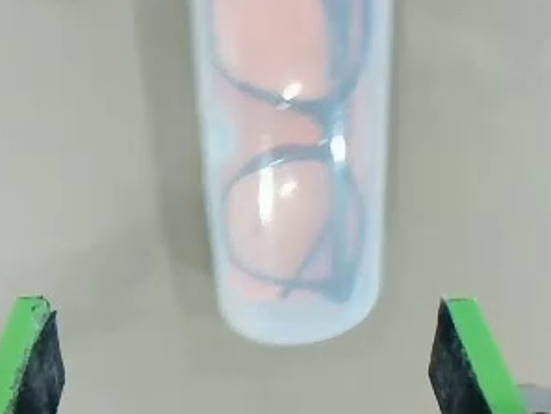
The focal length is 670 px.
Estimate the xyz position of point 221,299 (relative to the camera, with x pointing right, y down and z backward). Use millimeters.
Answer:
(-22, 37, -267)

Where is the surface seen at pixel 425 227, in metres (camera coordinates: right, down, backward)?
(0.062, 0.009, -0.271)

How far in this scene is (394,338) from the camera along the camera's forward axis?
0.30 meters

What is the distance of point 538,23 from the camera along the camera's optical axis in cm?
23.2

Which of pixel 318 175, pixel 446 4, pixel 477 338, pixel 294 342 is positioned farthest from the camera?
pixel 294 342

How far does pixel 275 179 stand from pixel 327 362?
10.0cm

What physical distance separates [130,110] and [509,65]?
0.463 feet

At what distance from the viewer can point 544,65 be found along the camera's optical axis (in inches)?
9.51

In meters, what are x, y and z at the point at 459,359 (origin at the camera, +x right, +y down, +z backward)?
(0.033, 0.028, -0.118)

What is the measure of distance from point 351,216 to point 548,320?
0.13 m

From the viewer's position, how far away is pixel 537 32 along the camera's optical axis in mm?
234

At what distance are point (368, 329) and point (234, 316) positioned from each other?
63 mm

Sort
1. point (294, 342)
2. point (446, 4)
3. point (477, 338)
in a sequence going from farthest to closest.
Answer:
point (294, 342) → point (446, 4) → point (477, 338)

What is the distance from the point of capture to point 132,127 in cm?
23.2

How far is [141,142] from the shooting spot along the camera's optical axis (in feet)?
0.77

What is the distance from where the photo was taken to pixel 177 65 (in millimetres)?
222

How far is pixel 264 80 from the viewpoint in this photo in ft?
0.75

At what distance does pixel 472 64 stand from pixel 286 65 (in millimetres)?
70

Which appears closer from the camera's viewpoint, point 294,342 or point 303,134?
point 303,134

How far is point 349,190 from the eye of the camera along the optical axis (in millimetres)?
256

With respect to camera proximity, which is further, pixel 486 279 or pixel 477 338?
pixel 486 279

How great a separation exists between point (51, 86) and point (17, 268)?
3.12 inches

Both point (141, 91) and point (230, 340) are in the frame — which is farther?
point (230, 340)
